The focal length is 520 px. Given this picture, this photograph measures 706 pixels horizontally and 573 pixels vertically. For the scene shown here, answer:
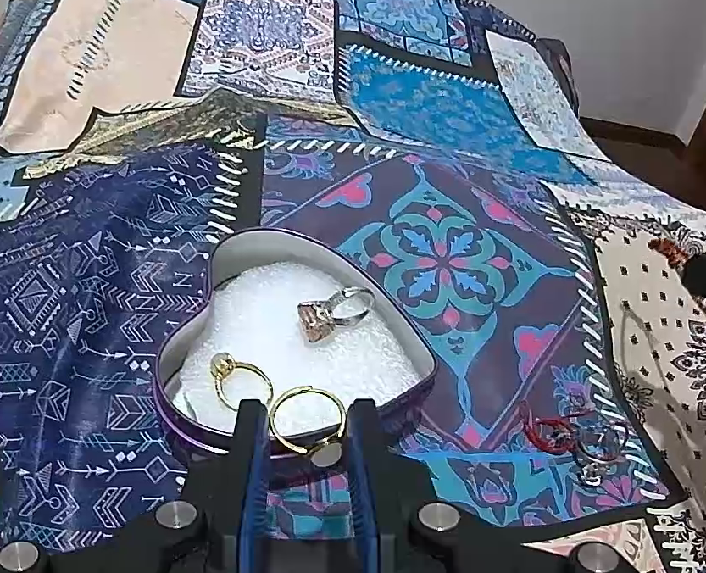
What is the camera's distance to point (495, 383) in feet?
0.748

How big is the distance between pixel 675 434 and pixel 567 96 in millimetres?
1440

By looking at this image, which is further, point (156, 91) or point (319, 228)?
point (156, 91)

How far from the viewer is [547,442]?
0.709 feet

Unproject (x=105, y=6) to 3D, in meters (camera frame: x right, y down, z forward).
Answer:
(-0.271, -0.317, 0.474)

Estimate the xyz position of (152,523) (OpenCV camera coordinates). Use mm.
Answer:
(-31, 38, 72)

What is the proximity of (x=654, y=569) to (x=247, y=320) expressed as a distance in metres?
0.202

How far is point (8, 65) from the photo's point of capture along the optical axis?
392 mm

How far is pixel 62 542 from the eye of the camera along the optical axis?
5.69 inches

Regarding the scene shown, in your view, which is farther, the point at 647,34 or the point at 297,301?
the point at 647,34

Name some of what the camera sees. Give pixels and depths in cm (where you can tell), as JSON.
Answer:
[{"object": "gold ring", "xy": [305, 416]}, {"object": "heart-shaped tin", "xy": [186, 426], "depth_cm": 15.1}, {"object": "patchwork bedspread", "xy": [106, 334], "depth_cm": 19.9}, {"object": "silver stone ring", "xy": [333, 313]}]

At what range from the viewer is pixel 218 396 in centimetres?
17.0

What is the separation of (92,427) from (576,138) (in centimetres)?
62.4

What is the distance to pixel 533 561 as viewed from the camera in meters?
0.070

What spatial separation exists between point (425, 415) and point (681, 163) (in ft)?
7.441

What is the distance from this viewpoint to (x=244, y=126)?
0.308 meters

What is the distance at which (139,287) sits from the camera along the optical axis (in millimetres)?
216

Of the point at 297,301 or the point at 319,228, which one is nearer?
the point at 297,301
